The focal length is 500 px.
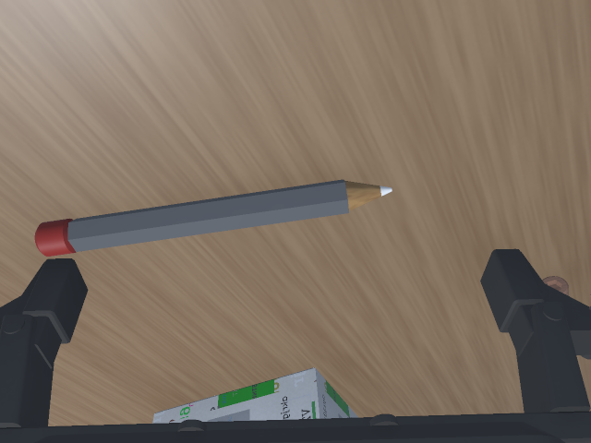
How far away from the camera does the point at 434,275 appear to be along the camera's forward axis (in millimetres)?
147

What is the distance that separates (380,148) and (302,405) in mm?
99

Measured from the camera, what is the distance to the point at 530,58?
0.100 meters

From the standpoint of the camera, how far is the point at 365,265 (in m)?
0.142

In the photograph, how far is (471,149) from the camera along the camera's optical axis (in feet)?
0.378

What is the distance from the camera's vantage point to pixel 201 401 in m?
0.190

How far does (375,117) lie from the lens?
10.8 cm

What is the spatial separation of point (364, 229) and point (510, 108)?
0.046m

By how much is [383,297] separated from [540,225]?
0.049 metres

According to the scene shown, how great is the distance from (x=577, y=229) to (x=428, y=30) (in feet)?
0.251

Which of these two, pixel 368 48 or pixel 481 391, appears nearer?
pixel 368 48

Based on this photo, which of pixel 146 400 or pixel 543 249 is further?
pixel 146 400

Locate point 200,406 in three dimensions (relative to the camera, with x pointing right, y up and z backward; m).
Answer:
(-0.036, -0.070, -0.188)

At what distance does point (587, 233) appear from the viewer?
13.7 centimetres

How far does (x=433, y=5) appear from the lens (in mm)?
92

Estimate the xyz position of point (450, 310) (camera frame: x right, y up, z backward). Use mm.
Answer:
(50, -29, -159)

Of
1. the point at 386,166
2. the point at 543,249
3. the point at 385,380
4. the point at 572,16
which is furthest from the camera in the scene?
the point at 385,380
